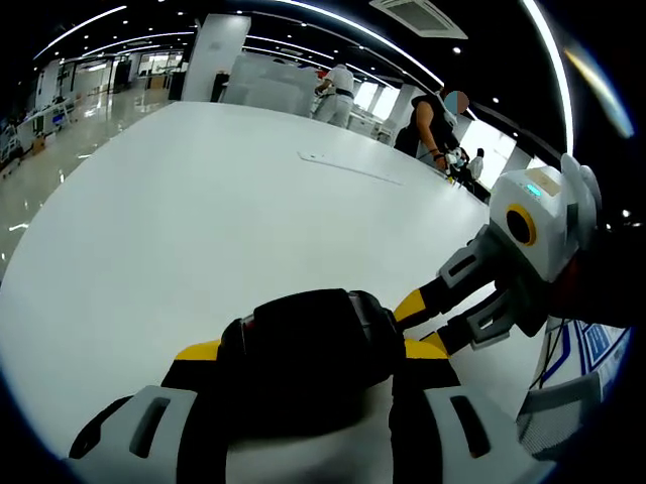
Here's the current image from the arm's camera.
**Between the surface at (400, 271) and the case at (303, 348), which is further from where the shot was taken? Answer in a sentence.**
Comparing the case at (303, 348) with the surface at (400, 271), the object at greater depth is the surface at (400, 271).

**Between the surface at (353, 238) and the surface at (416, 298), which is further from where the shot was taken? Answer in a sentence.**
Comparing the surface at (416, 298) with the surface at (353, 238), the object at greater depth is the surface at (353, 238).

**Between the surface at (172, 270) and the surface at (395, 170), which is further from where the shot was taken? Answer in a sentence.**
Comparing the surface at (395, 170) with the surface at (172, 270), the object at greater depth is the surface at (395, 170).

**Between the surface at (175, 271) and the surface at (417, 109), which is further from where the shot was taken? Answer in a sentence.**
Comparing the surface at (417, 109) with the surface at (175, 271), the object at greater depth is the surface at (417, 109).

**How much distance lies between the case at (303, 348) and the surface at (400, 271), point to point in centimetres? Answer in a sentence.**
The straight-line distance between the case at (303, 348) and the surface at (400, 271) is 22.1 centimetres.

